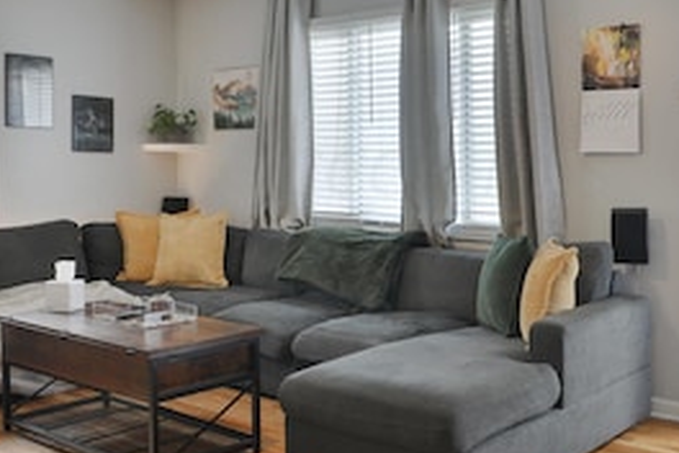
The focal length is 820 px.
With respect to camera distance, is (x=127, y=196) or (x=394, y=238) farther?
(x=127, y=196)

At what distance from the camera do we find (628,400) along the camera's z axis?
12.3ft

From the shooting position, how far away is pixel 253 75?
5.85 meters

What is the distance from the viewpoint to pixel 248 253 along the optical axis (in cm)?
548

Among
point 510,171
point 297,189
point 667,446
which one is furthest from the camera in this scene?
point 297,189

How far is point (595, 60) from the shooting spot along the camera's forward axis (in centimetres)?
402

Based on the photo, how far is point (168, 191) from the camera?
648 centimetres

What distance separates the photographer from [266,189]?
5.57 m

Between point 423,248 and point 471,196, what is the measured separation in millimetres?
409

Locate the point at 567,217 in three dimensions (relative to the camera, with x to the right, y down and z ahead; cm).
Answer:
(120, -5, 423)

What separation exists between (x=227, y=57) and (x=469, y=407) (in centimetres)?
388

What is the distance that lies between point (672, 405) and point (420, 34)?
241 centimetres

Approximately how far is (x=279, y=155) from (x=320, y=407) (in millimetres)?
2613

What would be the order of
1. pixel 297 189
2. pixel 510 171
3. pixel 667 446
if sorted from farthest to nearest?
1. pixel 297 189
2. pixel 510 171
3. pixel 667 446

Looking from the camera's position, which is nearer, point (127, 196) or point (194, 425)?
point (194, 425)

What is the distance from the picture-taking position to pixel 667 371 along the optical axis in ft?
12.8

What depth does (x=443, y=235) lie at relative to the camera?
4.68m

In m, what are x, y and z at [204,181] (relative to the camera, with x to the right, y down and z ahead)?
(-0.97, -0.35, 6.29)

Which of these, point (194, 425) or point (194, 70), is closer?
point (194, 425)

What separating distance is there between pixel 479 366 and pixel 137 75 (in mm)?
3966

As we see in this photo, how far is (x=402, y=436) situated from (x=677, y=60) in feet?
7.32

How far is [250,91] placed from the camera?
5.88 m

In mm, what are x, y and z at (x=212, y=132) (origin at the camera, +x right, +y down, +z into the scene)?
(-905, -700, 6176)
